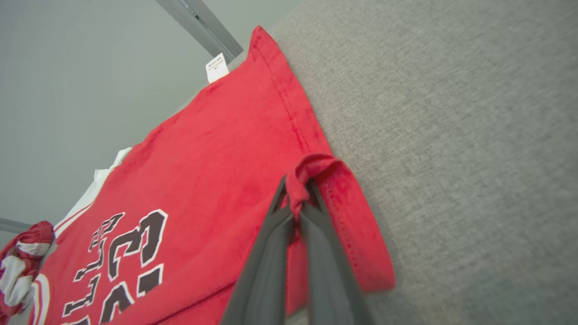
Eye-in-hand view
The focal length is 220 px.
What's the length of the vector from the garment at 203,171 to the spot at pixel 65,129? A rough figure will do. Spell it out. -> sixty-three centimetres
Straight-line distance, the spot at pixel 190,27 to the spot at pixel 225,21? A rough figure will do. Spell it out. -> eight centimetres
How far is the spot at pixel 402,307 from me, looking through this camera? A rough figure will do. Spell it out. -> eight centimetres
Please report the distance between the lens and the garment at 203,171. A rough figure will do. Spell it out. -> seventeen centimetres
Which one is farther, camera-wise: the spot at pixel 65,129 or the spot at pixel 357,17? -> the spot at pixel 65,129
